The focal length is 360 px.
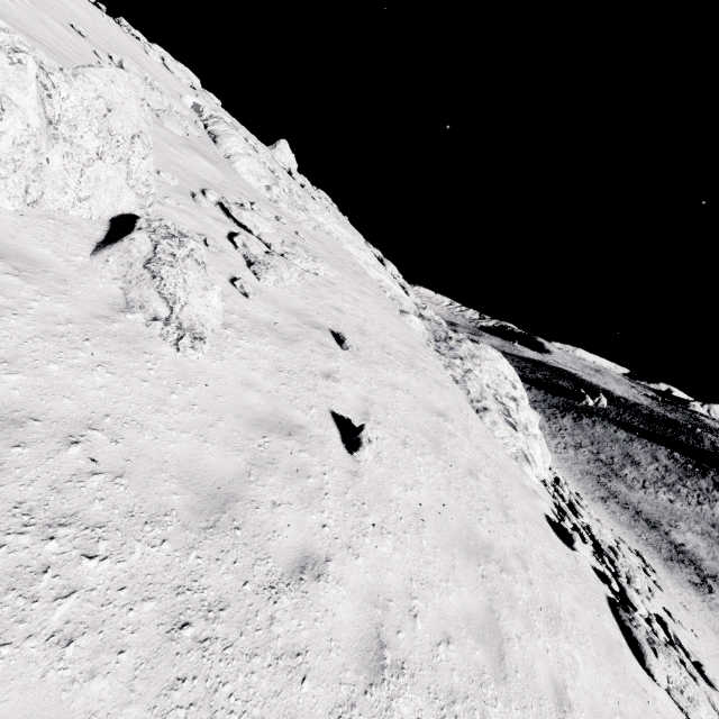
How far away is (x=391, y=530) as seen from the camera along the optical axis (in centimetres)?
533

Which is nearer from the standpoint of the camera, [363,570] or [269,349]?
[363,570]

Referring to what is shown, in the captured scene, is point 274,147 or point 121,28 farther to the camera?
point 274,147

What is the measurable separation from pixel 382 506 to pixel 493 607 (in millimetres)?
2270

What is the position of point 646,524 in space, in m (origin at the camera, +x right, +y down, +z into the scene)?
(30.22, 17.33, 37.84)

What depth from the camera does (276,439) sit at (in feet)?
17.1

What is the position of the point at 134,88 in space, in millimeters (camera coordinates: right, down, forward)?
(-4335, -5221, 6918)

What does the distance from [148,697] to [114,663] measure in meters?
0.33

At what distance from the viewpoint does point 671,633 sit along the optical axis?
12625 millimetres

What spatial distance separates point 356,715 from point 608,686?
5748 millimetres

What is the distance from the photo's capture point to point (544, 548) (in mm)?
8695

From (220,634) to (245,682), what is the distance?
40 centimetres

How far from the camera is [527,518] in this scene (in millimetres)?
9383

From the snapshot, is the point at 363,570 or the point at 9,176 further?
the point at 9,176

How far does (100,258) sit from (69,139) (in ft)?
6.69

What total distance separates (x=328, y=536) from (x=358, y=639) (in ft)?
3.61

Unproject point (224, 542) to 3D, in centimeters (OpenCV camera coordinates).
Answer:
(-135, 183, 360)

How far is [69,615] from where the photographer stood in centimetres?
251

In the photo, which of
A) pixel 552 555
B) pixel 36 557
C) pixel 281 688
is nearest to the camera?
pixel 36 557

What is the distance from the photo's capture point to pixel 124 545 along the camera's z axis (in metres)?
3.03

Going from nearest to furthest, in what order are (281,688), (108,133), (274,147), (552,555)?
1. (281,688)
2. (108,133)
3. (552,555)
4. (274,147)

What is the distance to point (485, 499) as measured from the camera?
8.20 meters

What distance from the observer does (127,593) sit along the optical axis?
2.80m
